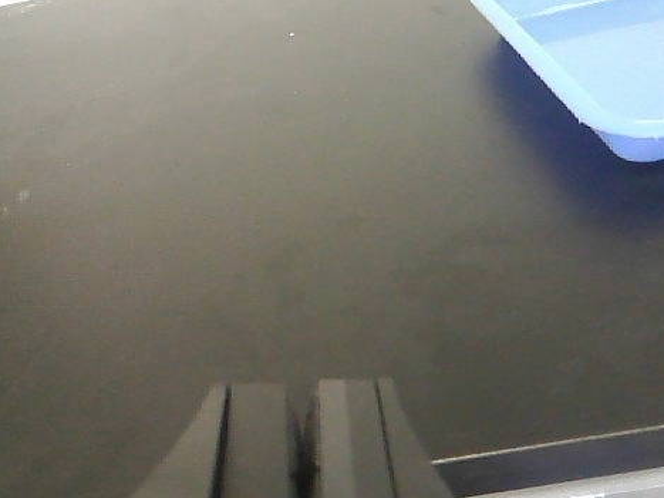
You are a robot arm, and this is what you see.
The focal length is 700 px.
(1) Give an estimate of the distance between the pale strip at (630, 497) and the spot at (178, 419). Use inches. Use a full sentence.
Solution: Between the pale strip at (630, 497) and the spot at (178, 419), the distance is 6.7 inches.
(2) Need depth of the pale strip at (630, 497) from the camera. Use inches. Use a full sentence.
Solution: The pale strip at (630, 497) has a depth from the camera of 10.2 inches.
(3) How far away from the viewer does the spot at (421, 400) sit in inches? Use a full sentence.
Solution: The distance between the camera and the spot at (421, 400) comes out to 10.6 inches.
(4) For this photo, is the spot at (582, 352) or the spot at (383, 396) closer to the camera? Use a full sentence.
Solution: Of the spot at (383, 396) and the spot at (582, 352), the one nearer the lens is the spot at (383, 396).
